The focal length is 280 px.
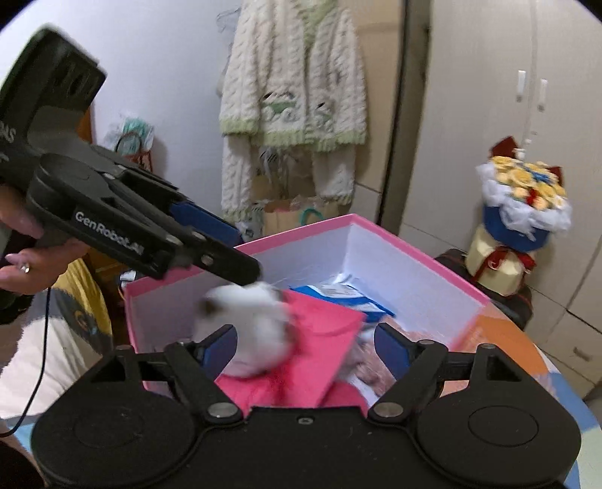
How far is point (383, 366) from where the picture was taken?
242 mm

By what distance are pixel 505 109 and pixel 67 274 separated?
5.052ft

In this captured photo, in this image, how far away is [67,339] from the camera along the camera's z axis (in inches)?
21.68

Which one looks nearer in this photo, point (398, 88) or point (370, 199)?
point (398, 88)

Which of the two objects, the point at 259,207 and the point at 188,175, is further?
the point at 188,175

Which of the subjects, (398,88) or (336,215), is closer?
(398,88)

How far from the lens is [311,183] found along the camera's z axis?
1.351m

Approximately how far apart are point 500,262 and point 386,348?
2.142ft

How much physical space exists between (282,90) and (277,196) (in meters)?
0.787

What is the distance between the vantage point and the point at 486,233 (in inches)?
24.52

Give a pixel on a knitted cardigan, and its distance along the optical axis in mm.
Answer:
[294, 86], 797 mm

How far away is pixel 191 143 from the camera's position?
4.204 ft

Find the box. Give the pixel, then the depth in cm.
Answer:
(414, 250), 29.5 cm

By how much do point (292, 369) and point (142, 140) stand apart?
1283 mm

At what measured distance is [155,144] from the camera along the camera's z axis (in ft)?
3.806

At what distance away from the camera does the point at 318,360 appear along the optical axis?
23.2cm

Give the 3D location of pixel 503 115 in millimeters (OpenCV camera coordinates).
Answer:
(585, -441, 581)

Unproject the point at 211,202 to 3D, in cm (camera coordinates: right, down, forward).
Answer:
(-53.1, -35.8, 153.0)

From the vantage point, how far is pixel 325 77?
2.814ft
